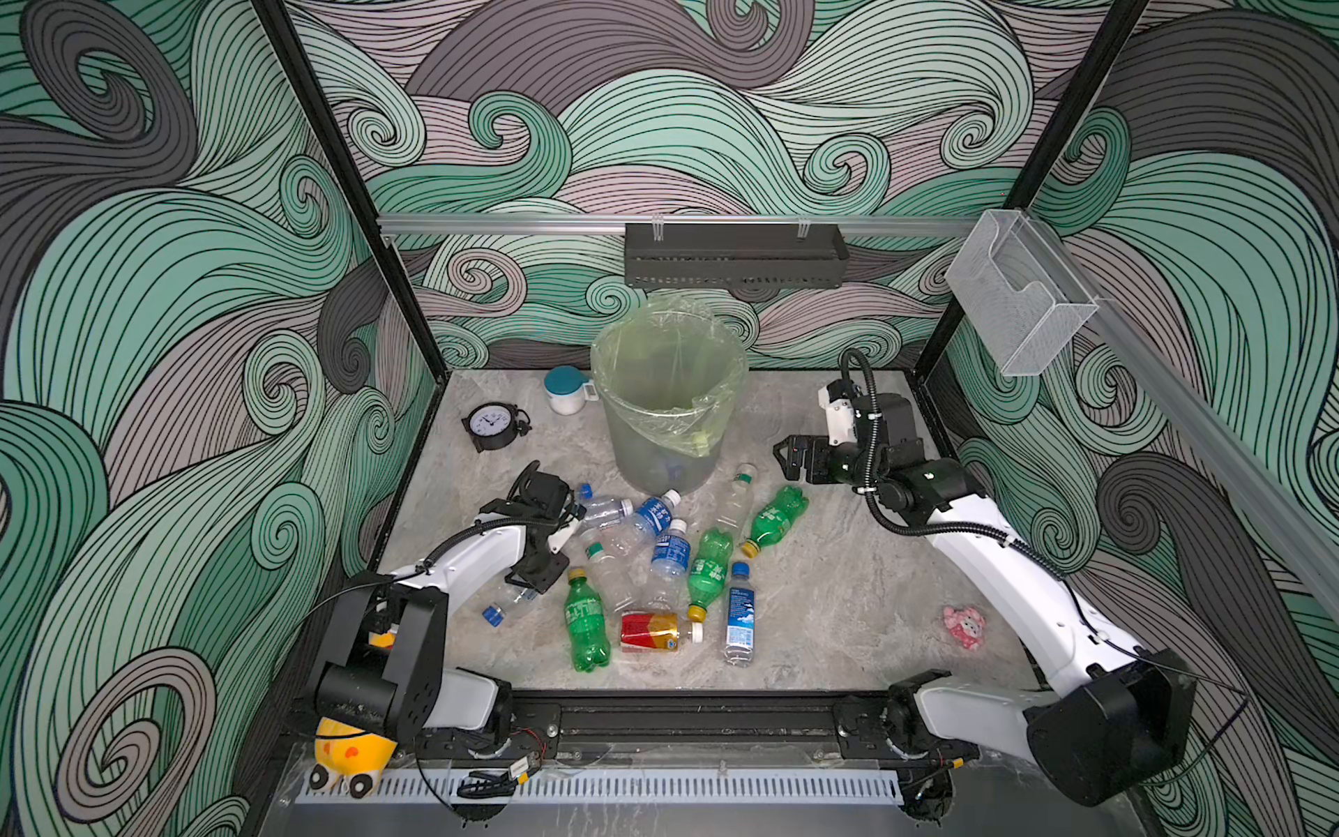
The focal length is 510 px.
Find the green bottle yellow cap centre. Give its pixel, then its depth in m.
(708, 570), 0.851 m
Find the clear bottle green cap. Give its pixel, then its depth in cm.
(731, 511), 100.4 cm
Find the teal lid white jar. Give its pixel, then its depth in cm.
(568, 388), 110.1 cm
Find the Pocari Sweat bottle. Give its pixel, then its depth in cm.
(671, 556), 87.3 cm
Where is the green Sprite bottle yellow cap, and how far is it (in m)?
(584, 612), 0.808 m
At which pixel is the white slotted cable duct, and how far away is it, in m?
(554, 787), 0.712 m
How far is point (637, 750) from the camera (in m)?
0.736
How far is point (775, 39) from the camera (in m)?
0.759
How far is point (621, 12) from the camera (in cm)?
72.7
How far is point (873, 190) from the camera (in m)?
0.934
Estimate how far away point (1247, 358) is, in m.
0.586
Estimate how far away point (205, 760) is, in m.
0.628
